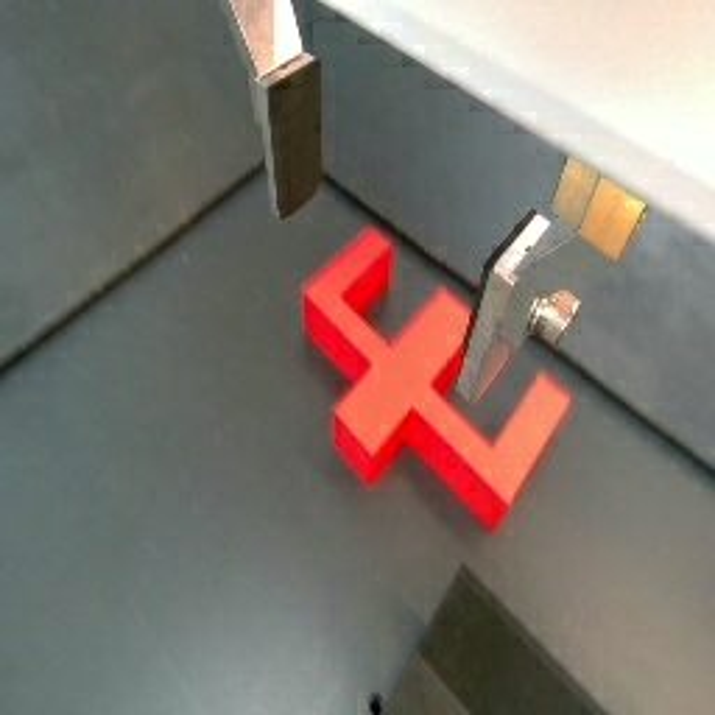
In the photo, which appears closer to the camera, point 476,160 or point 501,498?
point 501,498

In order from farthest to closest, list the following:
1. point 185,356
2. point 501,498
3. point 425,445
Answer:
1. point 185,356
2. point 425,445
3. point 501,498

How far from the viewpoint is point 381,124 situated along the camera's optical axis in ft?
1.141

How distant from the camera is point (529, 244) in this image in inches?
4.32

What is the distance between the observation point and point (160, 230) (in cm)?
33.1

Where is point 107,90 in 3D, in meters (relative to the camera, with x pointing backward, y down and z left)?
(-0.306, -0.143, 0.171)

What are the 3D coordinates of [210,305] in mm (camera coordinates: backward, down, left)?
(-312, -29, 99)

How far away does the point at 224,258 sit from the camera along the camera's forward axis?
33.5 cm

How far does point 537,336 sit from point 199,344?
234 millimetres

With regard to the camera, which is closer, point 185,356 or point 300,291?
point 185,356

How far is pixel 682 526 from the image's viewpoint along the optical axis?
24.5 cm

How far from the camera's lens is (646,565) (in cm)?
23.4

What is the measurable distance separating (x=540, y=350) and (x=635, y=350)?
5.6cm

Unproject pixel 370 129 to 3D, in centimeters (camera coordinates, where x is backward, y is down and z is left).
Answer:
(-35.3, -14.0, -1.7)

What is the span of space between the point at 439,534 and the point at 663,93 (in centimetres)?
20.7

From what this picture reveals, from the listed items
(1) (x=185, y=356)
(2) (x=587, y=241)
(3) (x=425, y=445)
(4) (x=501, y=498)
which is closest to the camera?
(2) (x=587, y=241)

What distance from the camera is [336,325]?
10.59 inches

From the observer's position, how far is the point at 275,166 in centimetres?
15.5

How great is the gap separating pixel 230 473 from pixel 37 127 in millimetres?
214

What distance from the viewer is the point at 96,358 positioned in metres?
0.289

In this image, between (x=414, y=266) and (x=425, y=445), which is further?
(x=414, y=266)

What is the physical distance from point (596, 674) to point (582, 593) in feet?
0.094

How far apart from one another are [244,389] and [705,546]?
275mm
